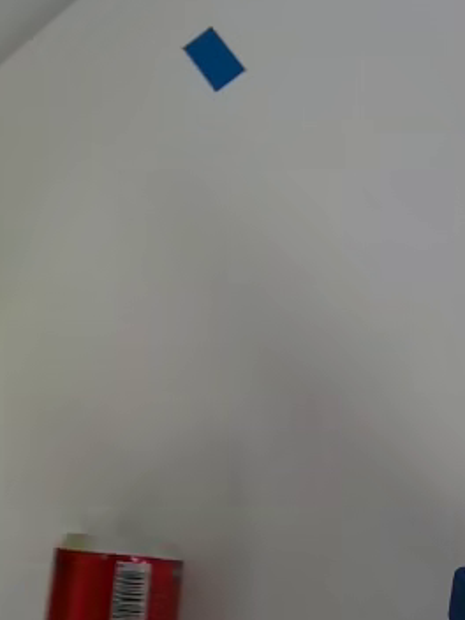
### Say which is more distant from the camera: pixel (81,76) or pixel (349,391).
Pixel (81,76).

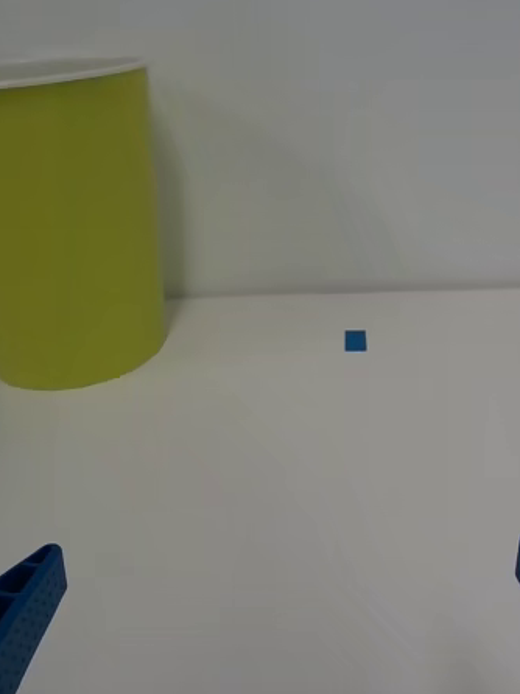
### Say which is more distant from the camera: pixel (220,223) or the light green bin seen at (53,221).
Pixel (220,223).

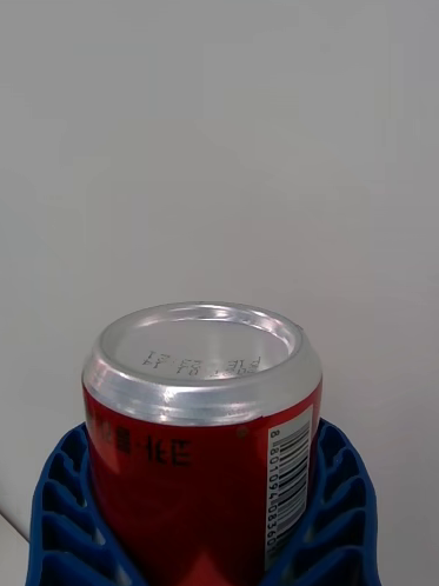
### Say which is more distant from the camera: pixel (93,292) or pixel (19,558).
Pixel (19,558).

